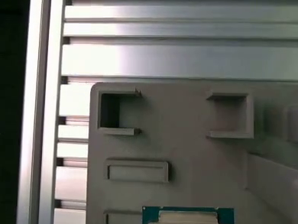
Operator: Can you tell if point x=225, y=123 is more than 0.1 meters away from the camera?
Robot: yes
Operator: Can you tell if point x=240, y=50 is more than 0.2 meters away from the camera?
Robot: yes
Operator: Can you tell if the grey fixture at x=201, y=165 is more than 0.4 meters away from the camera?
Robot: no
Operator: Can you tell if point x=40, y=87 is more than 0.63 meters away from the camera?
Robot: no
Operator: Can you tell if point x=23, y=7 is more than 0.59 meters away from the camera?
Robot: yes
